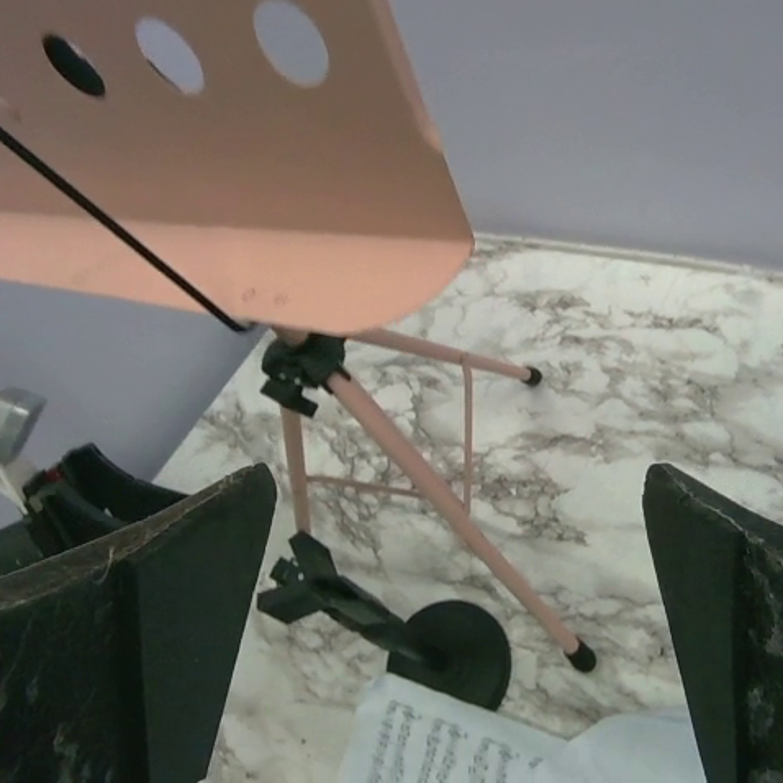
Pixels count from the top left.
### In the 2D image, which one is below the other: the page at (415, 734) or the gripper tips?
the page at (415, 734)

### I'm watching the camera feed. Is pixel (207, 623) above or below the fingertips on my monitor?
below

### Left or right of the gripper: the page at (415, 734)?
left

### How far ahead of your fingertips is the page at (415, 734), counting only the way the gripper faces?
40mm

